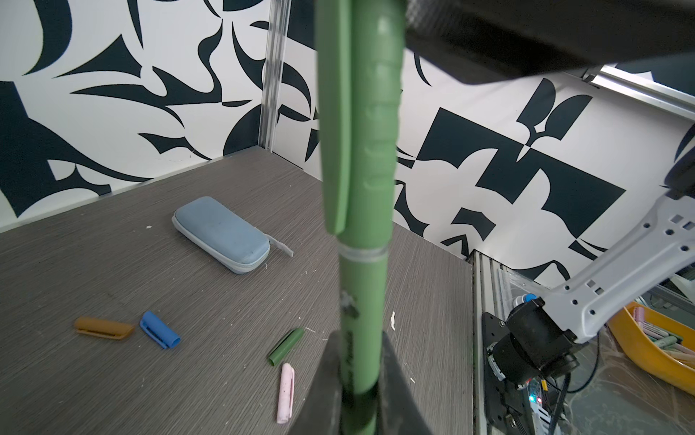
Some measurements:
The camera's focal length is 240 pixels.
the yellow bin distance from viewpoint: 525 mm
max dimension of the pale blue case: 176 mm
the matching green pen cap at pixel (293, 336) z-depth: 352 mm
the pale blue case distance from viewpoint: 410 mm
